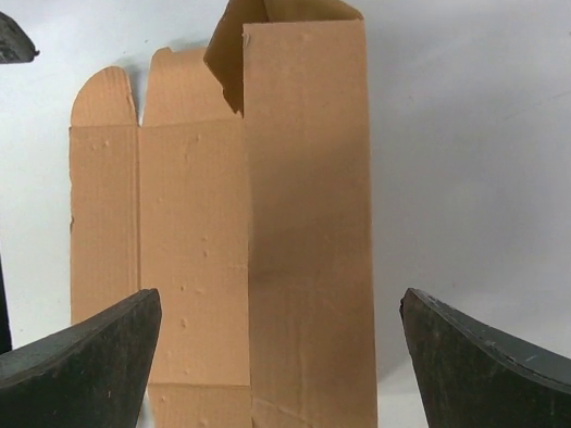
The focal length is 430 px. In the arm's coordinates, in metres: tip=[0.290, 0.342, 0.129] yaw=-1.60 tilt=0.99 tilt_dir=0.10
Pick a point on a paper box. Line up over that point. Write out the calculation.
Paper box: at (231, 211)
Going straight down, the gripper lands at: (285, 287)
Error right in the picture ≈ -0.055 m
Error up in the picture ≈ 0.047 m
Picture right, in the arm's axes = (cos(yaw), sin(yaw)) = (cos(-1.60), sin(-1.60)) = (-0.029, -1.000)
Picture up, in the arm's axes = (-sin(yaw), cos(yaw)) = (1.000, -0.029)
Move = error right × picture right + error up × picture up = -0.055 × (-0.029, -1.000) + 0.047 × (1.000, -0.029) = (0.049, 0.054) m
New position = tip + move = (0.290, 0.342) + (0.049, 0.054) = (0.339, 0.396) m
Length of the move = √(0.049² + 0.054²) = 0.073 m
Lined up to begin with (within 0.02 m)? 0.073 ≥ 0.02, so no
